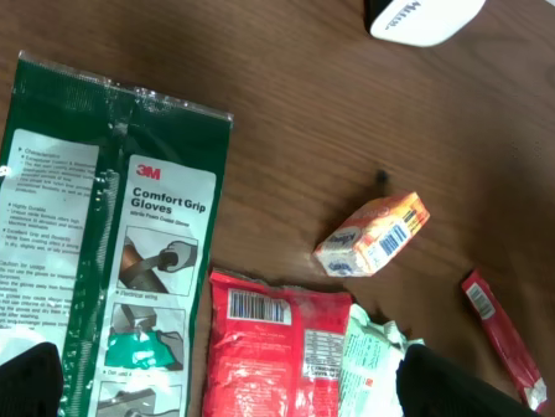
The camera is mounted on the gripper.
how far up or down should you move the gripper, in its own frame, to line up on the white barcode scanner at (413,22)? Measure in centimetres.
Up 7.7 cm

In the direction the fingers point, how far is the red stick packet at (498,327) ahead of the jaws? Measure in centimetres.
22.0 cm

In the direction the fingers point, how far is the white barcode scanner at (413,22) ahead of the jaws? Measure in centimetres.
31.4 cm

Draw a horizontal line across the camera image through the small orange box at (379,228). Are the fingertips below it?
Yes

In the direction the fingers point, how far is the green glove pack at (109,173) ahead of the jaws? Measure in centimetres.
17.1 cm

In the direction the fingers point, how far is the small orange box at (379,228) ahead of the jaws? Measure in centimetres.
18.0 cm

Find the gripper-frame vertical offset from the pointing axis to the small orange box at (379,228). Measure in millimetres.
Down 54 mm

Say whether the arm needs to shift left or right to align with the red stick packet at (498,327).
Right

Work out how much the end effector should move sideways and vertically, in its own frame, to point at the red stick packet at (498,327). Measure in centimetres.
Right 25.2 cm, then down 17.5 cm

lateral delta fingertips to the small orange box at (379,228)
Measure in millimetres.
Right 107 mm

